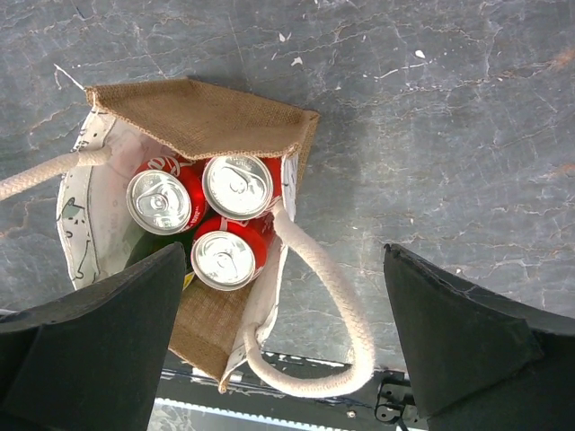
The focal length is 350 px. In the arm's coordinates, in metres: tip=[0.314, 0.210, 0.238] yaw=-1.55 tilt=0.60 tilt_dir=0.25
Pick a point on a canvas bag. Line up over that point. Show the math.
Canvas bag: pixel (137, 123)
Going straight down, the gripper lands at: (291, 234)
Offset right in the image ~ -0.102 m
Offset up in the image ~ 0.051 m
Image right, in the arm's axes = (cos(yaw), sin(yaw)) = (cos(-1.55), sin(-1.55)) = (0.021, -1.000)
Image up, in the arm's axes = (-sin(yaw), cos(yaw)) = (1.000, 0.021)
Move = offset right * image right + offset up * image up = -0.102 * (0.021, -1.000) + 0.051 * (1.000, 0.021) = (0.049, 0.103) m
Goal = tip + move = (0.314, 0.210) + (0.049, 0.103) = (0.363, 0.313) m
Length of the move = sqrt(0.049**2 + 0.103**2) = 0.114 m
Lined up before the move (within 0.02 m)? 0.114 >= 0.02, so no
